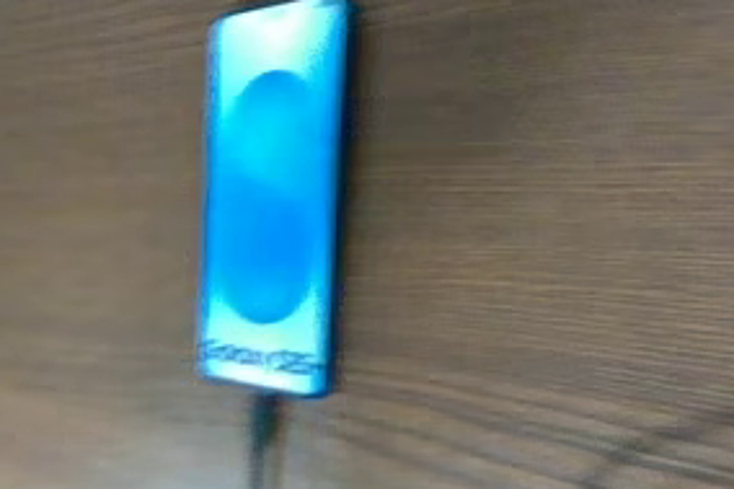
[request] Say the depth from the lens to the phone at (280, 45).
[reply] 33.9 centimetres
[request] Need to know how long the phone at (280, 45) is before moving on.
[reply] 15.6 centimetres
